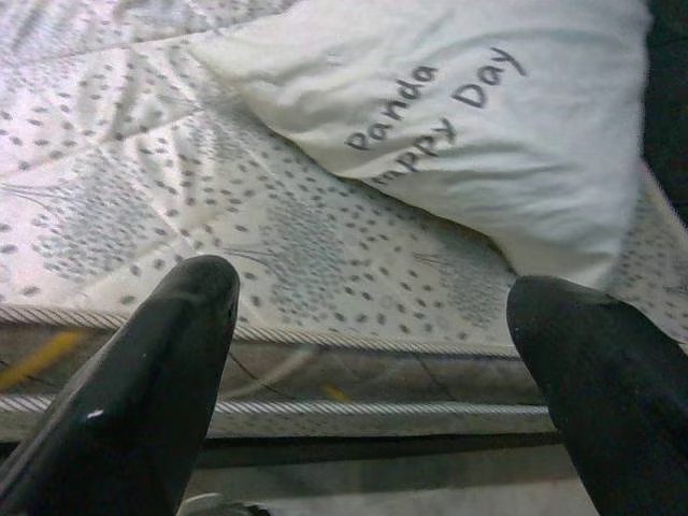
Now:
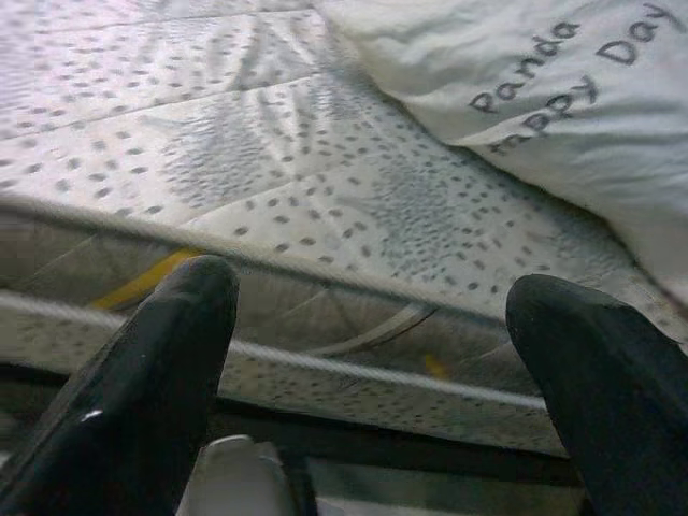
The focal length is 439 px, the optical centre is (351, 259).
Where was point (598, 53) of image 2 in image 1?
[453, 96]
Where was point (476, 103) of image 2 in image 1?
[352, 142]
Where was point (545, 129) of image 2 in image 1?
[415, 166]
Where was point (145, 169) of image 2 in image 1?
[16, 246]
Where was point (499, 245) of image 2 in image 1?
[386, 273]
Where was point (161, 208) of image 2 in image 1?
[38, 288]
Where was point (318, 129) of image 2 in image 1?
[203, 175]
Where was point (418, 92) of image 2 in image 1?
[299, 130]
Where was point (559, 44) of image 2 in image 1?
[420, 88]
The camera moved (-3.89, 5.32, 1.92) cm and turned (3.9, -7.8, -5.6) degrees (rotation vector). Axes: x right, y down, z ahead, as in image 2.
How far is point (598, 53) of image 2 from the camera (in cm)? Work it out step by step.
In image 1: (453, 96)
Lens distortion: small
Without the rotation = (453, 96) rotated by (-3.9, 7.8, 5.6) degrees = (530, 137)
Shift in y = 137 − 53 = 84 px
Pixels from centre = 137 − 259 = -122 px
Depth = (focal length × move down − pixels from centre × move ahead) / shift = (439 × 5.32 − (-122) × 1.92) / 84 = (2335.48 − (-234.24)) / 84 = 2569.72 / 84 = 30.6 cm
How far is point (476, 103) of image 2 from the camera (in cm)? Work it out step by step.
In image 1: (352, 142)
Lens distortion: small
Without the rotation = (352, 142) rotated by (-3.9, 7.8, 5.6) degrees = (422, 176)
Shift in y = 176 − 103 = 73 px
Pixels from centre = 176 − 259 = -83 px
Depth = (focal length × move down − pixels from centre × move ahead) / shift = (439 × 5.32 − (-83) × 1.92) / 73 = (2335.48 − (-159.36)) / 73 = 2494.84 / 73 = 34.2 cm
